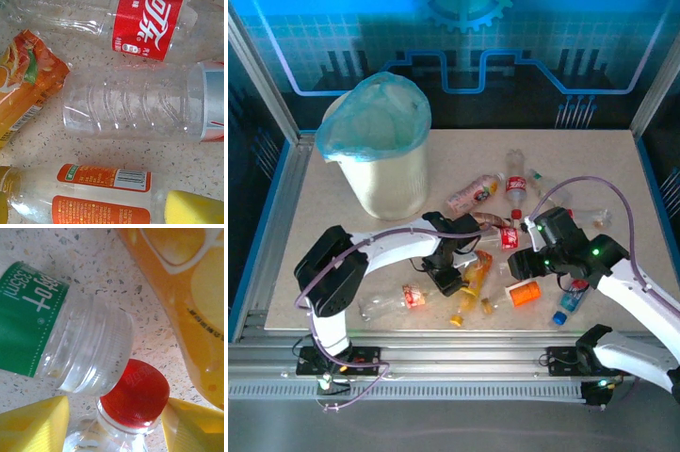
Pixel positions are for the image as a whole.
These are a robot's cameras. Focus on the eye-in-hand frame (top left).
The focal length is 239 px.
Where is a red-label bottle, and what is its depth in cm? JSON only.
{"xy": [148, 17], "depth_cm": 17.9}
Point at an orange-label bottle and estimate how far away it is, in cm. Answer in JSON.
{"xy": [100, 206], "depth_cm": 17.8}
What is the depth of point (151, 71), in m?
0.18
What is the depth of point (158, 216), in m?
0.17
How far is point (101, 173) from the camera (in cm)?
19.6
